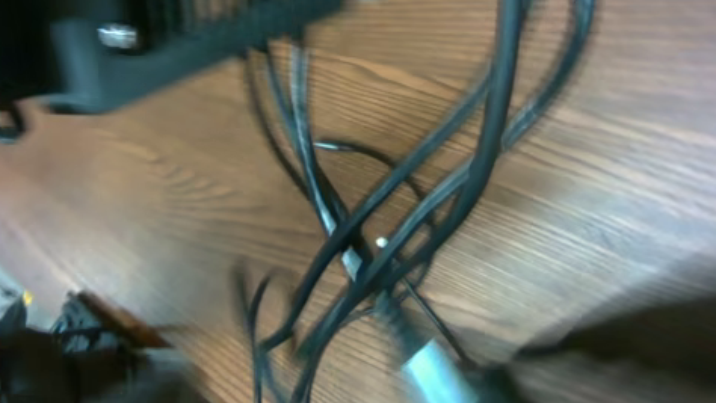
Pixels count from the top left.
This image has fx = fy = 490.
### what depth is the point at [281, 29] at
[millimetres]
Approx. 136 mm.

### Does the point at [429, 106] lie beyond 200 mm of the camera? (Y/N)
Y.

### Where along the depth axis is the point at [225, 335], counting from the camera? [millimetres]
Approx. 489 mm.

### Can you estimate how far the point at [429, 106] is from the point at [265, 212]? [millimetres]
Approx. 192 mm.

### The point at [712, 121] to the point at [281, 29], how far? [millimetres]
Approx. 311 mm.

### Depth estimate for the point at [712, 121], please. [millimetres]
Approx. 323 mm.

